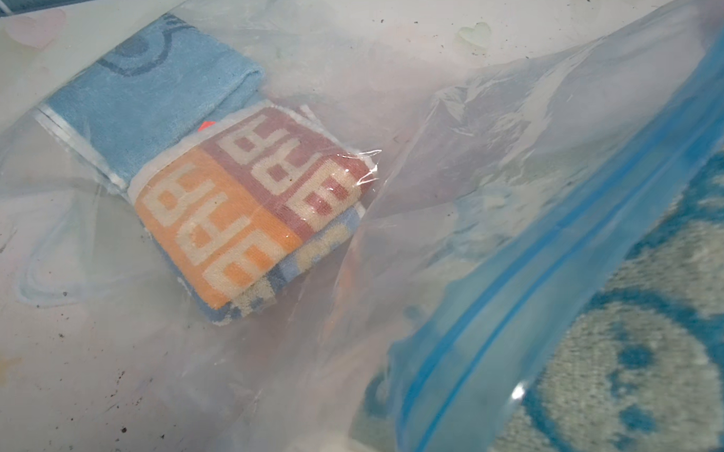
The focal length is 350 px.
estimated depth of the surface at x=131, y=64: 354 mm
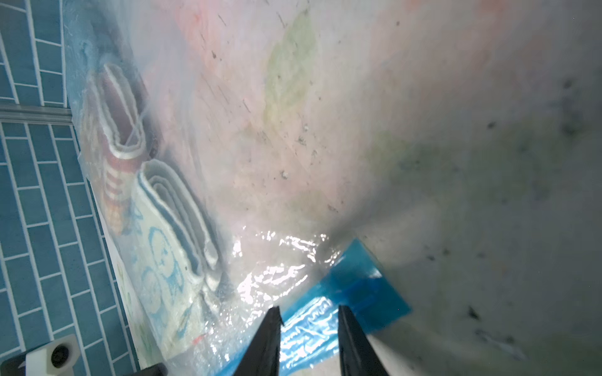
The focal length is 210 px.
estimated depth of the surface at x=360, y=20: 76 mm
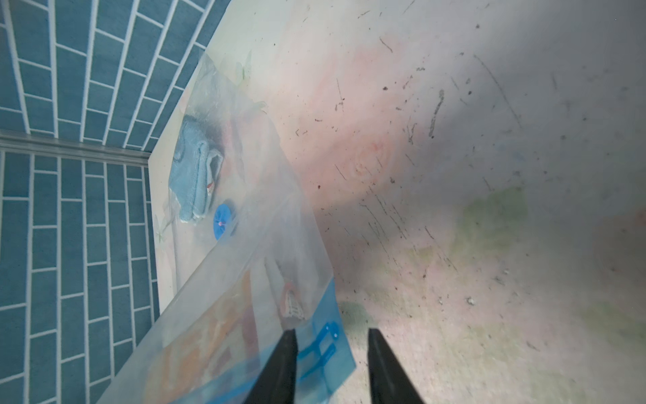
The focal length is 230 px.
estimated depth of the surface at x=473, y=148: 137 mm
